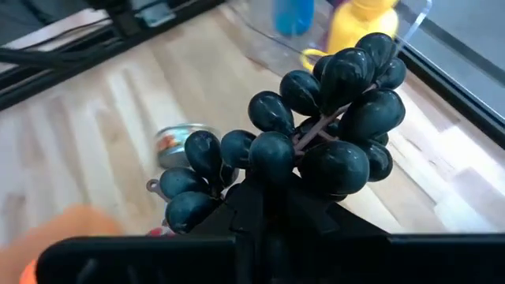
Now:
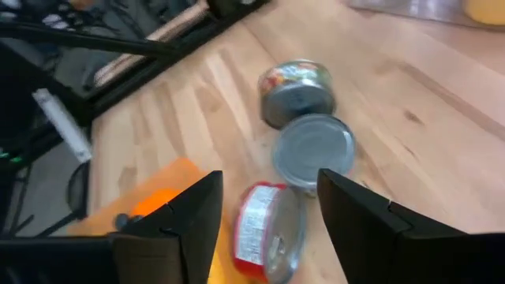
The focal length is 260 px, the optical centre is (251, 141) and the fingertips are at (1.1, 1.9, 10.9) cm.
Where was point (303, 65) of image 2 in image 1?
[193, 130]
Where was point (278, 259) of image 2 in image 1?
out of view
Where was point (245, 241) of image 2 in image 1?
out of view
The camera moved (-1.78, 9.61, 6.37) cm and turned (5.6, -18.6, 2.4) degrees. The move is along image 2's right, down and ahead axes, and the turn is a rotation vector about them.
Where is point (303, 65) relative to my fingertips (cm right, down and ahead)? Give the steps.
In image 1: (193, 130)
Lens distortion: small
Corrected for the turn = (193, 130) rotated by (-5.6, 18.6, -2.4) degrees = (279, 156)
Disparity in y = 156 - 65 = 91 px
Pixels from centre = 156 - 141 = 15 px
Depth = (focal length × move down - pixels from centre × move ahead) / disparity = (260 × 9.61 - 15 × 6.37) / 91 = (2498.6 - 95.55) / 91 = 2403.05 / 91 = 26.4 cm
Right of the camera = (x - centre x) × depth / focal length = (303 - 251) × 26.4 / 260 = 5.3 cm
Down from the camera = (y - centre y) × depth / focal length = (65 - 141) × 26.4 / 260 = -7.7 cm
From the fingertips = (right, down, depth) - fingertips = (5.3, -7.7, 26.4) - (1.1, 1.9, 10.9) = (4.2, -9.6, 15.5) cm
Between the fingers? no
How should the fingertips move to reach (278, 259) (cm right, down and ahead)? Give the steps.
In image 1: out of view, so can't triangulate
Estimated depth ≈ 20.0 cm
Right of the camera = (x - centre x) × depth / focal length = (278 - 251) × 20.0 / 260 = 2.1 cm
Down from the camera = (y - centre y) × depth / focal length = (259 - 141) × 20.0 / 260 = 9.1 cm
From the fingertips = (right, down, depth) - fingertips = (2.1, 9.1, 20.0) - (1.1, 1.9, 10.9) = (1.0, 7.2, 9.1) cm
Between the fingers? no
